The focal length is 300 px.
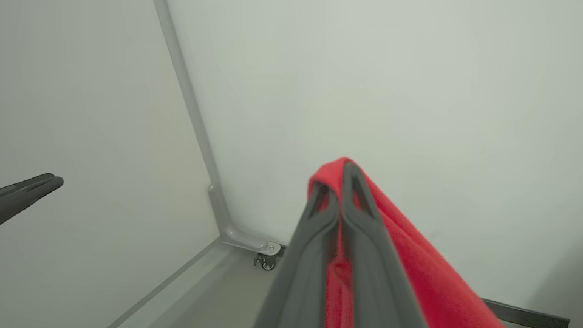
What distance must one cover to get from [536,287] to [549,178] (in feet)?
0.78

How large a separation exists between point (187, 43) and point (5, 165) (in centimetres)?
43.0

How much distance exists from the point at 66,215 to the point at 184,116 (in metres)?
0.33

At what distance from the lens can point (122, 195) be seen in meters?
0.69

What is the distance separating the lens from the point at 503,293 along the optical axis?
0.56 m

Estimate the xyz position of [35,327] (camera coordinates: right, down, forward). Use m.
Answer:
(-0.475, 0.303, 0.585)

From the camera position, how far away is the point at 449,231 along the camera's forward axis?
0.57 m

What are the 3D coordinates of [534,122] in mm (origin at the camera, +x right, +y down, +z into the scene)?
(361, -62, 407)

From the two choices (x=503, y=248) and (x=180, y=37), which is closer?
(x=503, y=248)

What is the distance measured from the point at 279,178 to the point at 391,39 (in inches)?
16.85

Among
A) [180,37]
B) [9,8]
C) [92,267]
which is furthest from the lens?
[180,37]

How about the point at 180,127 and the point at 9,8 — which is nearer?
the point at 9,8

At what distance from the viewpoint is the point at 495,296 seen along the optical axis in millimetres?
573

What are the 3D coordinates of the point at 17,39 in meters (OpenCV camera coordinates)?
(-0.453, -0.207, 0.522)

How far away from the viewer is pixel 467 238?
0.55m

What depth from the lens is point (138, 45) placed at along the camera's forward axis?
682 millimetres

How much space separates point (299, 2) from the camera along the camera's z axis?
0.54m

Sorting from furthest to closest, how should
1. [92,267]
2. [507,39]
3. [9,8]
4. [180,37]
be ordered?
[180,37]
[92,267]
[9,8]
[507,39]

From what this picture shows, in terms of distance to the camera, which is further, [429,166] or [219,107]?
[219,107]

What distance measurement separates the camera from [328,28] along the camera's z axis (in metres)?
0.53

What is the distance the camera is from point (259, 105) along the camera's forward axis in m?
0.71

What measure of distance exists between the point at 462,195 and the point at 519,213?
0.313 ft

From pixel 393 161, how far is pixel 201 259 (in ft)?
2.00
